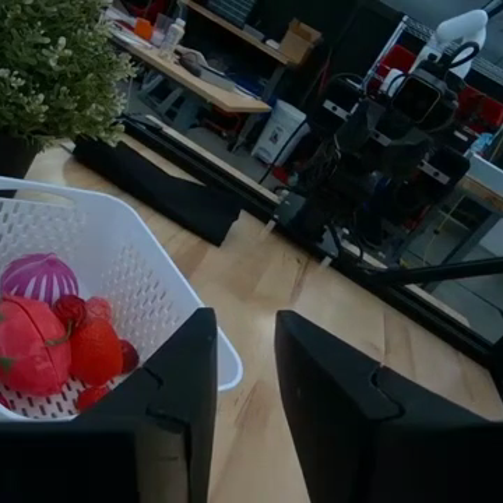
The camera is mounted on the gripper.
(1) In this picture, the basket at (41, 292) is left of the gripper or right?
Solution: left
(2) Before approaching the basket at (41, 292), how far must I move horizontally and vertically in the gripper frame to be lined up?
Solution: 4.7 inches to the left, 2.8 inches down
